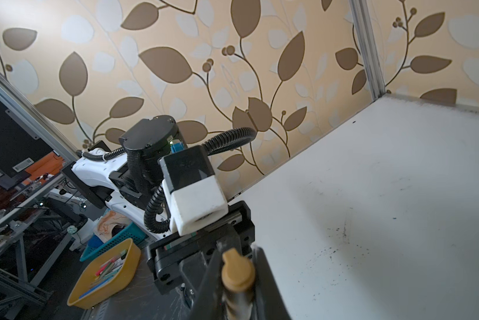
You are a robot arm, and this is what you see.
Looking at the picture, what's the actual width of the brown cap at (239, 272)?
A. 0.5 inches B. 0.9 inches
A
